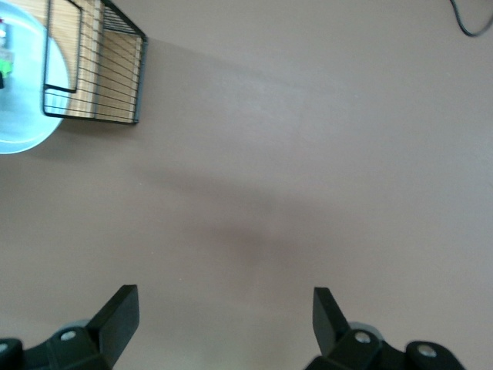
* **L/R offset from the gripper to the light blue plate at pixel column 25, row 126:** left: 28 cm
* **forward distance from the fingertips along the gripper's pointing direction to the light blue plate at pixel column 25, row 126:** 24 cm
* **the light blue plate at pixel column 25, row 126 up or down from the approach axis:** up
